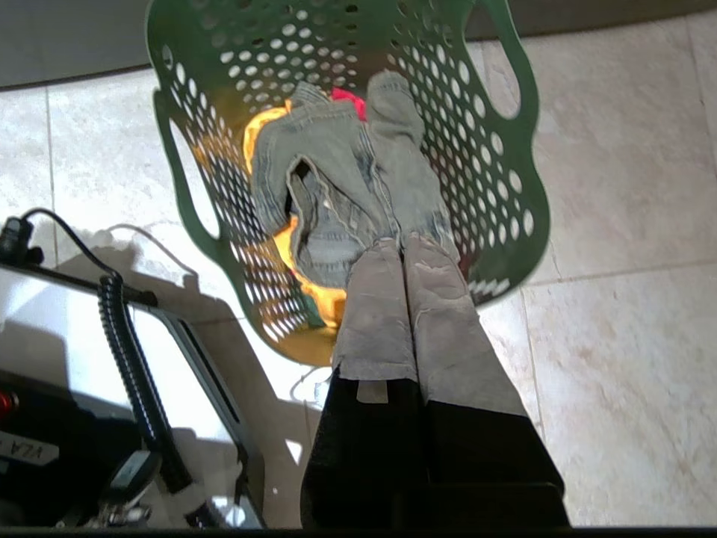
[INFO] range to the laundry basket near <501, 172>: 47.2 centimetres.
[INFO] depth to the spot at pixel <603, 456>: 70.4 centimetres.
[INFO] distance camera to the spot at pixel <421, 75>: 57.8 centimetres.
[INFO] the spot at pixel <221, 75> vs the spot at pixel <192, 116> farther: The spot at pixel <221, 75>.
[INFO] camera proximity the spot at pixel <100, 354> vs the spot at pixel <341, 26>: The spot at pixel <100, 354>.
